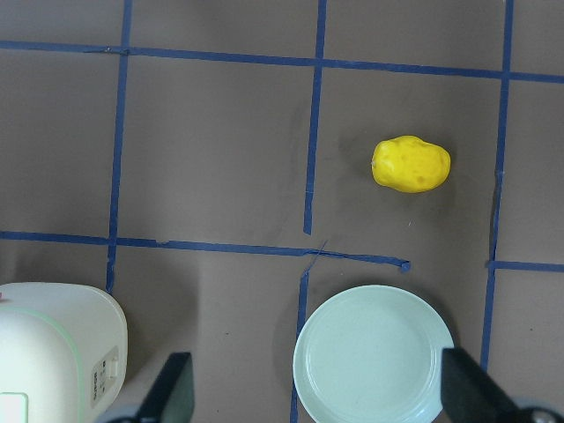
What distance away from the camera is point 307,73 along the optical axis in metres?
0.51

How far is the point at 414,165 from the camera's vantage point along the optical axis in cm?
45.9

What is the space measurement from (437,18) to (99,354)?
1.801 ft

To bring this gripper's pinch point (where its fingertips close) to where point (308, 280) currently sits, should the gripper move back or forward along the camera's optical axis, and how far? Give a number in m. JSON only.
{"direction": "forward", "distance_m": 0.357}

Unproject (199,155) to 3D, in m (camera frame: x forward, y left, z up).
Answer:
(0.511, 0.110, 0.067)

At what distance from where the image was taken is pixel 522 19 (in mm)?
509

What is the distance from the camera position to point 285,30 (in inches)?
19.96

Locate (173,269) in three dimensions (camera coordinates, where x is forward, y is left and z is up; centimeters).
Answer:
(51.5, 14.4, -7.6)

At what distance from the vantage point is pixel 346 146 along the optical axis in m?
0.51

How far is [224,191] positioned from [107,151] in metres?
0.15

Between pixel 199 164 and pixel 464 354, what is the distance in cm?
42.3

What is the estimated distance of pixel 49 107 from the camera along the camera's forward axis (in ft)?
1.66

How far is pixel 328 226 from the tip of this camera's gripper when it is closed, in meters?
0.36

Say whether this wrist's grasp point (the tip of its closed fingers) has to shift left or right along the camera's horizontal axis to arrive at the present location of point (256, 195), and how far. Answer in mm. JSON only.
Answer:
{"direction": "left", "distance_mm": 49}

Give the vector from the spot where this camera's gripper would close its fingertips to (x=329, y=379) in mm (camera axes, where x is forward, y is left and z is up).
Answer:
(352, -42, -155)

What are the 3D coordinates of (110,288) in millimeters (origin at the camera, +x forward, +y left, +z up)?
(515, 224, -101)

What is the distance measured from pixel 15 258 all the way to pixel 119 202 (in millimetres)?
151

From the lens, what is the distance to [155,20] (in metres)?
0.51

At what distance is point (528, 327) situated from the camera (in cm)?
52.0

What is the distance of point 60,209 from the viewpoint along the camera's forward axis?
51.2 centimetres

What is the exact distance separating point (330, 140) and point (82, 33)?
0.34 m

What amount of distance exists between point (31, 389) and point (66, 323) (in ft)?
0.20
